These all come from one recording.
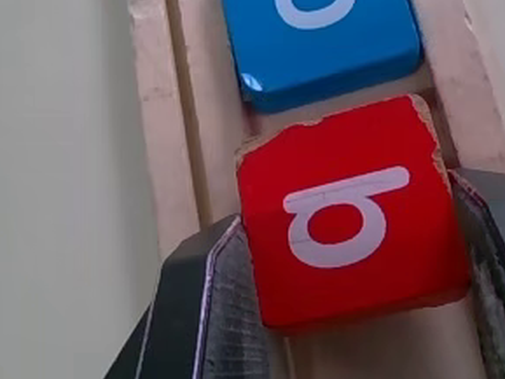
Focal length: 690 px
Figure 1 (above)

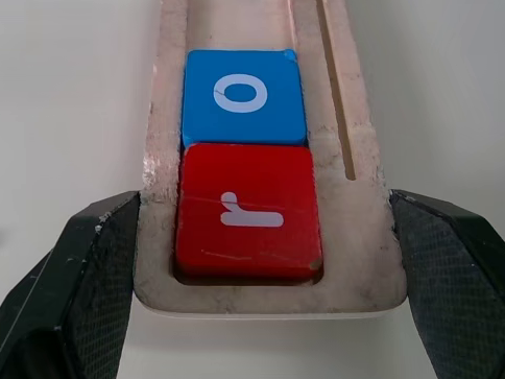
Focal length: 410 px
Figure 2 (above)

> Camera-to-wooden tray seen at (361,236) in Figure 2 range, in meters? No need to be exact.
About 0.10 m.
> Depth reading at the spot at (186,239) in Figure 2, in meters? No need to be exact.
The camera is 0.09 m from the spot at (186,239) in Figure 2.
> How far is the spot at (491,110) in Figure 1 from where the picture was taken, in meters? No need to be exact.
About 0.11 m from the camera.
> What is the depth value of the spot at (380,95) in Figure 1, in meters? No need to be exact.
Looks like 0.12 m.
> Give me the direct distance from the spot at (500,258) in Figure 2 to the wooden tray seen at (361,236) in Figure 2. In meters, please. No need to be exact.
I get 0.03 m.
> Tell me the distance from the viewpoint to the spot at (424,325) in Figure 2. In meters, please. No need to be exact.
0.09 m.
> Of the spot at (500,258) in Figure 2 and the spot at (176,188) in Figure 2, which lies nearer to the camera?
The spot at (500,258) in Figure 2, it seems.
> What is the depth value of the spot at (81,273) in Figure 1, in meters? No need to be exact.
It's 0.12 m away.
